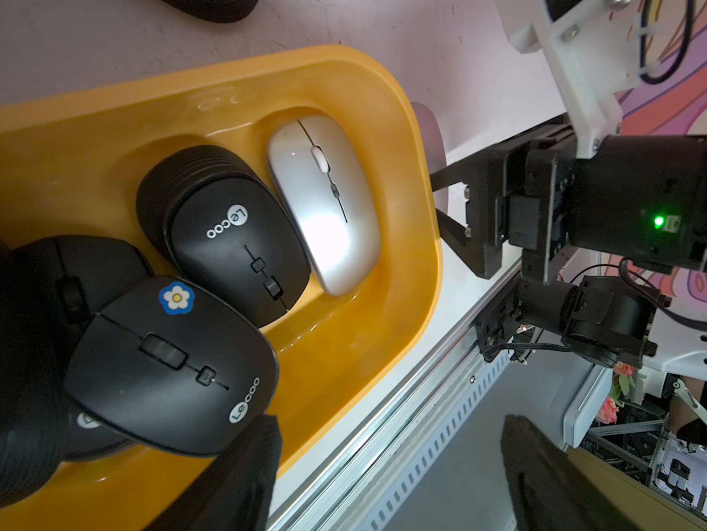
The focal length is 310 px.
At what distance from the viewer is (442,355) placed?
335 mm

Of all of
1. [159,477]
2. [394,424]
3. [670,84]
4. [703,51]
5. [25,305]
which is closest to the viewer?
[25,305]

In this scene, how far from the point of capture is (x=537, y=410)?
0.533 m

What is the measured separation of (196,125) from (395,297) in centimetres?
15.3

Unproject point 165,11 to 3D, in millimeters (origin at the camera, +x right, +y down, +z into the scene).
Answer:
(-86, -110, 152)

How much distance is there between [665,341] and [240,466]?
37.0 cm

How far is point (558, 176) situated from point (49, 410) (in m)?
0.211

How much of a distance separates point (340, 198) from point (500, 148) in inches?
3.74

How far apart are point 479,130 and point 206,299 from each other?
10.95 inches

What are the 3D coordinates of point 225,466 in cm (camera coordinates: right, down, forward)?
(-2.9, 4.4, 7.8)

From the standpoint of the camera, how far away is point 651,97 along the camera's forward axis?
0.411m

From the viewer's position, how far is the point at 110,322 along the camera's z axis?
0.422 ft

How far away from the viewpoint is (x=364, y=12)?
0.204 meters

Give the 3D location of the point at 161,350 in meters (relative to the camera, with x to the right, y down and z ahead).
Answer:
(-0.076, 0.032, 0.136)

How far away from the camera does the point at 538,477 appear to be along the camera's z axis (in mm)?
71

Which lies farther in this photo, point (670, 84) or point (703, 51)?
point (670, 84)

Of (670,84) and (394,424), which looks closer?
(394,424)

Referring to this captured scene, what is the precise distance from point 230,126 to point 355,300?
13.3 cm

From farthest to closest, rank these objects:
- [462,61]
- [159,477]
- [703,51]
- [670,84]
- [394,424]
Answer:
1. [670,84]
2. [703,51]
3. [394,424]
4. [462,61]
5. [159,477]

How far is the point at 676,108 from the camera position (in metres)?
0.396

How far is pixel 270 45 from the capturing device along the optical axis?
178 mm

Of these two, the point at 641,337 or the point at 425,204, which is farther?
the point at 641,337

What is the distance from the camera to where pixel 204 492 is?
0.071 metres
